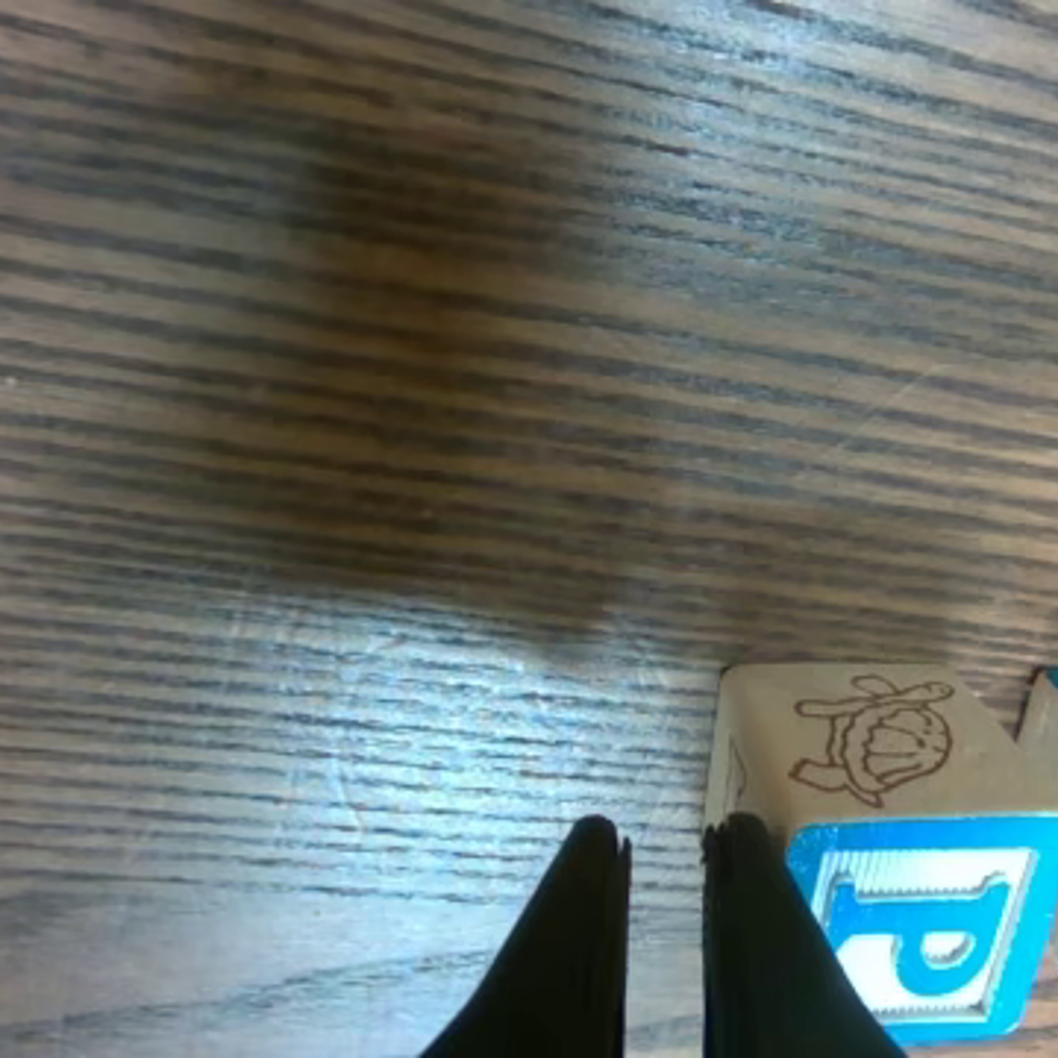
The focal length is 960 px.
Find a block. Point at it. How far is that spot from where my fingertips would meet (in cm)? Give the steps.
Where the fingertips would meet: pixel (643, 869), depth ≈ 9.5 cm
Block: pixel (868, 759), depth ≈ 10.2 cm
Ahead = object depth − fingertip depth = 10.2 − 9.5 = 0.7 cm
Right of the fingertips ≈ 2.4 cm
Down from the fingertips ≈ -0.9 cm
Total distance = √(ahead² + right² + down²) = √(0.7² + 2.4² + (-0.9)²) = 2.7 cm
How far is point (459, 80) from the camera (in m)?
0.09
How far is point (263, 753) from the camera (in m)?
0.11
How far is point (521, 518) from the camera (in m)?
0.11
